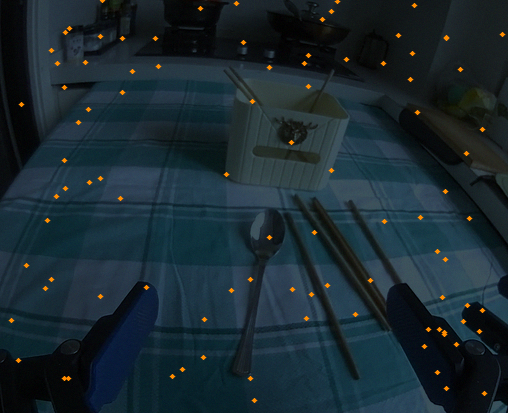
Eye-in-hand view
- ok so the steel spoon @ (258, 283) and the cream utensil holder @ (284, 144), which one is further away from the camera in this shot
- I think the cream utensil holder.
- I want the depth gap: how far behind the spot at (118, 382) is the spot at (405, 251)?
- The spot at (405, 251) sits 299 mm further back.
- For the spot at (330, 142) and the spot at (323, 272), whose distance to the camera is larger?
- The spot at (330, 142) sits farther back.
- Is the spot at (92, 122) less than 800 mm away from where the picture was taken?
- Yes.
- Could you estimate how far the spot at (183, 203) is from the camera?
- Somewhere near 383 mm.
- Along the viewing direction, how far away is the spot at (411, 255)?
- Maybe 371 mm.
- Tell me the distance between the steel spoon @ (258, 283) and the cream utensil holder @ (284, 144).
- The distance is about 192 mm.
